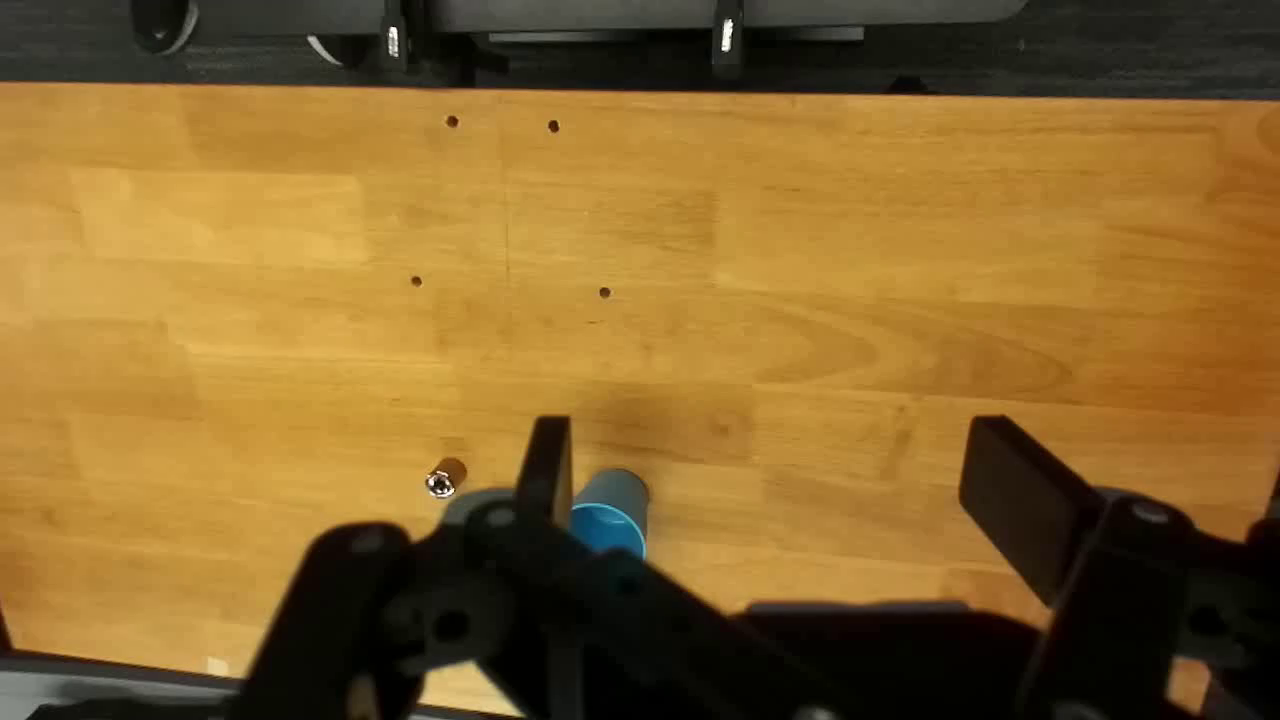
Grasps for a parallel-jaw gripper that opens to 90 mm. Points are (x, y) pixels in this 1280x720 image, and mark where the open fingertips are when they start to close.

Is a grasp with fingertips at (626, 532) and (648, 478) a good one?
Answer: Yes

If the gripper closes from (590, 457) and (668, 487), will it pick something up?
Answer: No

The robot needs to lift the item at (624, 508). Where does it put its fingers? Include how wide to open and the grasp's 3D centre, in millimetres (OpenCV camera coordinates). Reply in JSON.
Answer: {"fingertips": [[577, 478], [665, 521]], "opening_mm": 79, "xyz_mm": [-17, 111, 596]}

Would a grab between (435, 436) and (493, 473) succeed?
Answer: No

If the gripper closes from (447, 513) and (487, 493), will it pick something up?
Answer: No

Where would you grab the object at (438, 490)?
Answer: [[429, 458], [469, 492]]

